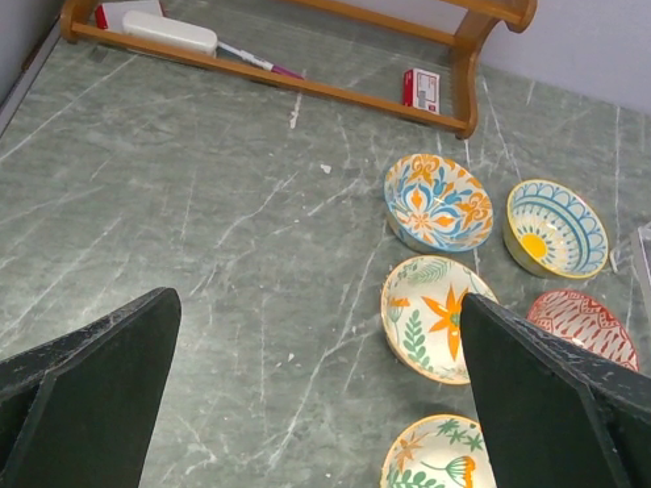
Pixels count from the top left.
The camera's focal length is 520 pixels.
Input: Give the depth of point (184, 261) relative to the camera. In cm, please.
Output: about 47.7 centimetres
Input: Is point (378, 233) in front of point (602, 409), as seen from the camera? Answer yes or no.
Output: no
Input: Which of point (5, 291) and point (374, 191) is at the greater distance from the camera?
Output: point (374, 191)
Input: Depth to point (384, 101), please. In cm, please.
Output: about 61.9 centimetres
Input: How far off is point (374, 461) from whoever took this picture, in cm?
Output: about 43.3 centimetres
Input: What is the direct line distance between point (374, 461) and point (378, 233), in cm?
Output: about 22.7 centimetres
